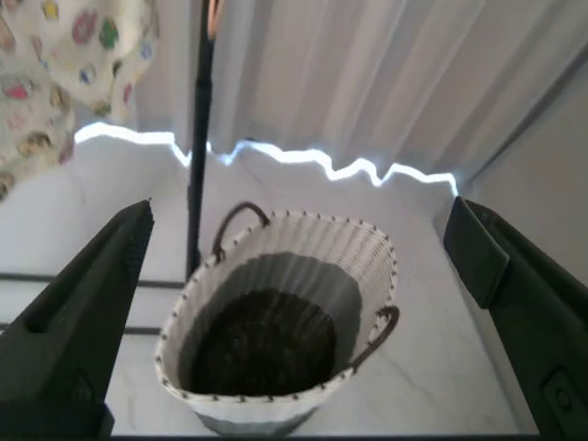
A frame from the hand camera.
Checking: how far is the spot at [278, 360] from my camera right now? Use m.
1.062 meters.
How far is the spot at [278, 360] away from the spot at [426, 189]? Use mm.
1008 millimeters.
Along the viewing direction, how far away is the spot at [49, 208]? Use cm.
118.0 centimeters.
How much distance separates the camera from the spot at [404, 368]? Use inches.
45.7 inches.
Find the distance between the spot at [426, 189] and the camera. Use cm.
169.7 centimeters.
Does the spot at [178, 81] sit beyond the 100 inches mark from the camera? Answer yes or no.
No.
